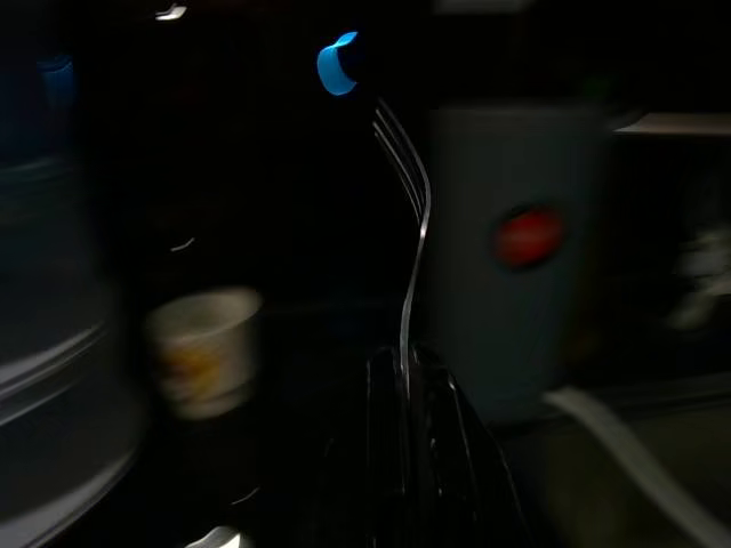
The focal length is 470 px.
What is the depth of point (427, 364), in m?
0.089
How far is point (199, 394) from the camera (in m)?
0.383
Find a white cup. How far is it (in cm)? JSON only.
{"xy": [201, 331], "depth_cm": 38.0}
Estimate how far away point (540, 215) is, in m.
0.313
